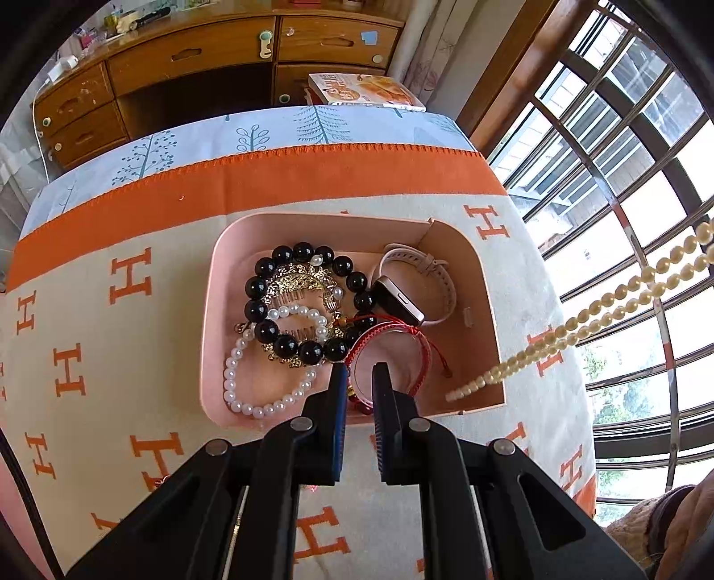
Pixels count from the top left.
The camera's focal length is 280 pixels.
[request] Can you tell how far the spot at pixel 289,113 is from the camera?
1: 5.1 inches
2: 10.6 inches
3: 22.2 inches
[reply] 2
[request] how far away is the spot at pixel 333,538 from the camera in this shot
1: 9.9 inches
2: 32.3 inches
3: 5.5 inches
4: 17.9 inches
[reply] 3
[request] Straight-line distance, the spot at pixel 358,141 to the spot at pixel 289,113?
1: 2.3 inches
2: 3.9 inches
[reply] 2
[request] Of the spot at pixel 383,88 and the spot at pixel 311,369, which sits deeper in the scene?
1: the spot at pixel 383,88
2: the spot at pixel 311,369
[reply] 1
